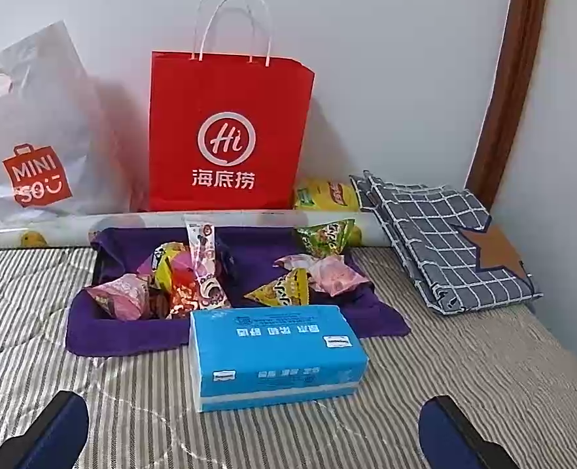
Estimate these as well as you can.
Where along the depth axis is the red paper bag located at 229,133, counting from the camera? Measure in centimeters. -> 57.4
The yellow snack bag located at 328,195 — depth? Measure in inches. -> 28.7
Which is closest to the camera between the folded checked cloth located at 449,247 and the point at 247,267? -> point at 247,267
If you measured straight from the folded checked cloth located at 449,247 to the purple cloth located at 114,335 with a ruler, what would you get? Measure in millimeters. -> 532
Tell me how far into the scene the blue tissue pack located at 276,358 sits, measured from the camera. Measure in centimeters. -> 33.3
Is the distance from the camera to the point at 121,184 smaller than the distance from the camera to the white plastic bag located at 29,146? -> No.
